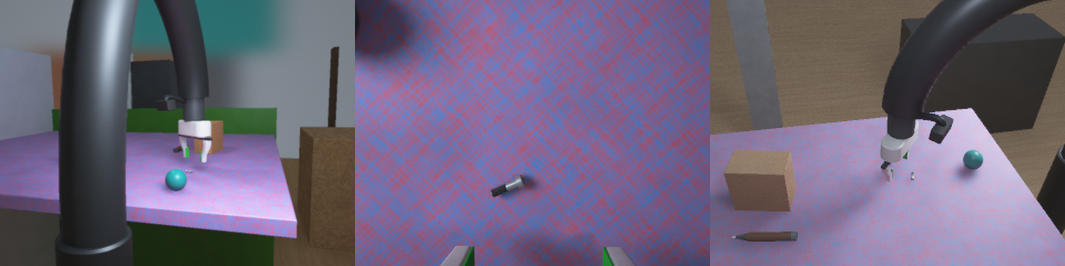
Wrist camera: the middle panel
Gripper-to-bolt located at x=509, y=186 alignment offset, please. [centimetres]
Answer:
Along its own axes, the gripper should go toward the bolt located at x=509, y=186 by 1.7 cm left and 2.9 cm up.
Tell me the distance from the viewpoint to the bolt located at x=509, y=186. [centimetres]
Answer:
The camera is separated from the bolt located at x=509, y=186 by 14.7 cm.
